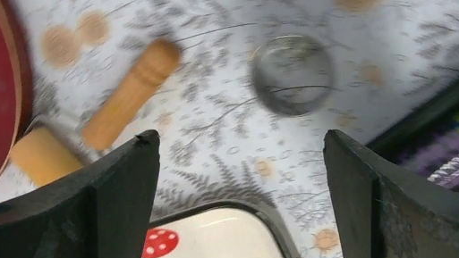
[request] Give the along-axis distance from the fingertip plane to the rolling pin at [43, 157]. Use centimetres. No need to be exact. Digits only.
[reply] 9
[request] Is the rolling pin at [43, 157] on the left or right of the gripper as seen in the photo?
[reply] left
